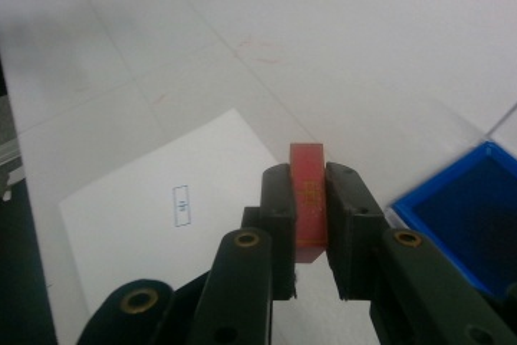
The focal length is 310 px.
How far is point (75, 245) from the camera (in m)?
0.204
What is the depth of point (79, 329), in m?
0.178
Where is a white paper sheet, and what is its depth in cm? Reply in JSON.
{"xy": [154, 216], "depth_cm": 21.0}
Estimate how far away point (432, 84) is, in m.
0.252
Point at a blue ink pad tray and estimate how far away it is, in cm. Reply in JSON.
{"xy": [500, 227], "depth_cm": 17.1}
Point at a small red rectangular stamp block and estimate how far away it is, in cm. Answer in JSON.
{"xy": [308, 206], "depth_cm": 9.4}
